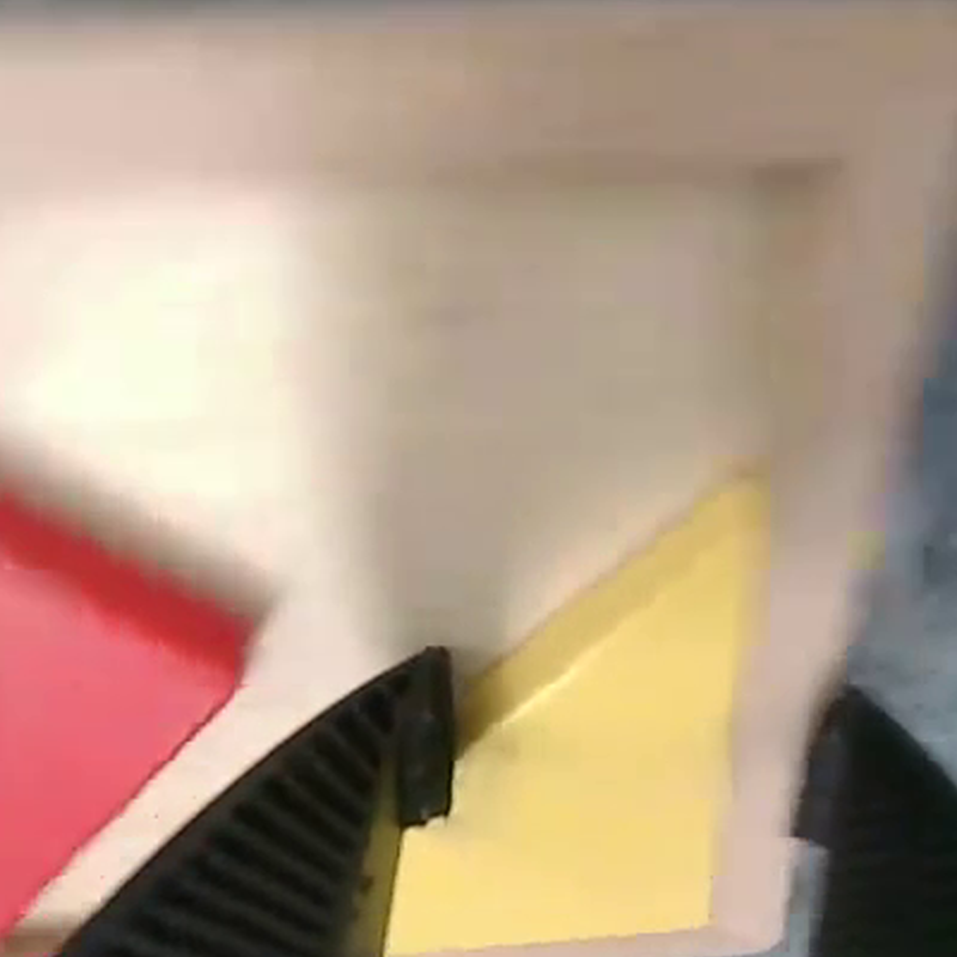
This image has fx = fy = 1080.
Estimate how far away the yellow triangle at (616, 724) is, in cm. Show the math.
Actual size ≈ 3.2 cm
Opposite edges: (464, 700), (729, 743)
Apparent size = √((729 − 464)² + (743 − 700)²) = 268 px
Distance from the camera = focal length × actual size / apparent size = 1080 × 3.2 / 268 = 12.9 cm
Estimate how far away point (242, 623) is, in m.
0.12
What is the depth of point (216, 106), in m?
0.08
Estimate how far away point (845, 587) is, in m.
0.11
